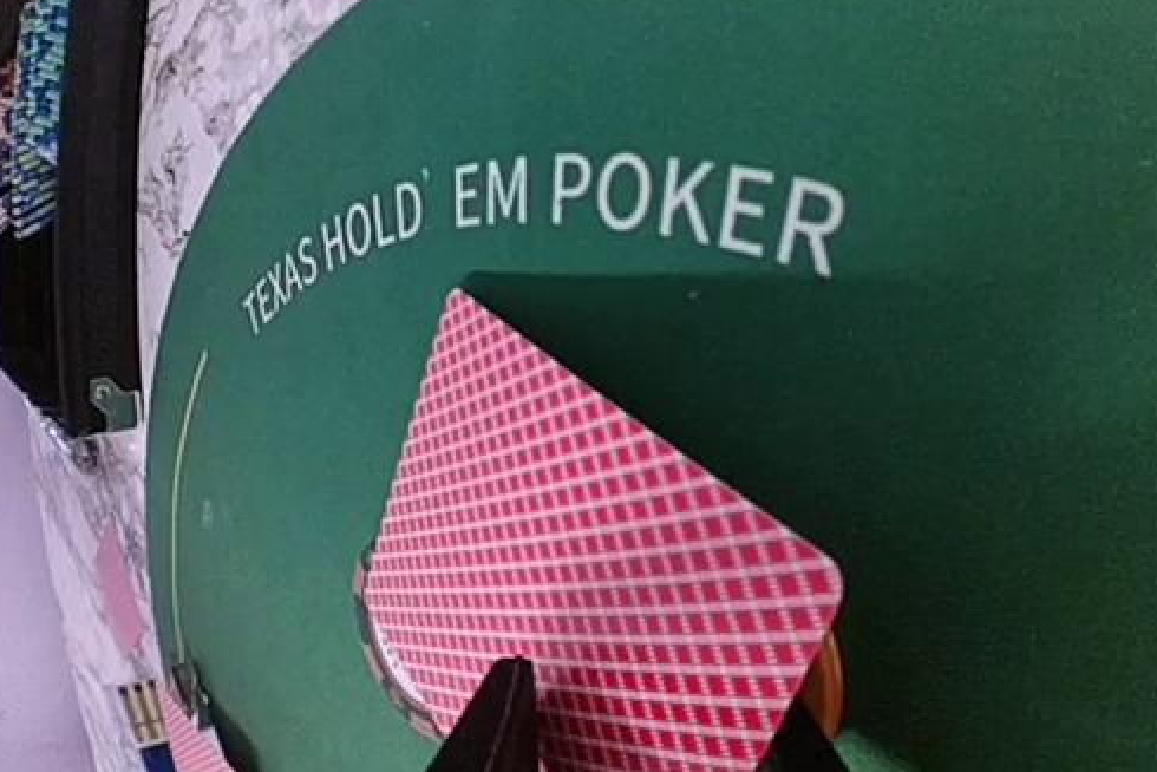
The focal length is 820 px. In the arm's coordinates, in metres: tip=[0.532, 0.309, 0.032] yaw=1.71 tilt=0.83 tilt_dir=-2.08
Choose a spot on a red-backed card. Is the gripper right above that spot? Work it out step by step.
Red-backed card: pixel (553, 534)
Where the gripper would land: (634, 691)
Gap right in the image ≈ -0.011 m
Gap up in the image ≈ 0.020 m
Image right, in the arm's axes = (cos(yaw), sin(yaw)) = (cos(1.71), sin(1.71)) = (-0.139, 0.990)
Image up, in the arm's axes = (-sin(yaw), cos(yaw)) = (-0.990, -0.139)
Move = gap right * image right + gap up * image up = -0.011 * (-0.139, 0.990) + 0.020 * (-0.990, -0.139) = (-0.018, -0.014) m
Goal = tip + move = (0.532, 0.309) + (-0.018, -0.014) = (0.514, 0.295) m
Distance to move = sqrt((-0.018)^2 + (-0.014)^2) = 0.023 m
Lined up (within 0.02 m)? 0.023 >= 0.02, so no
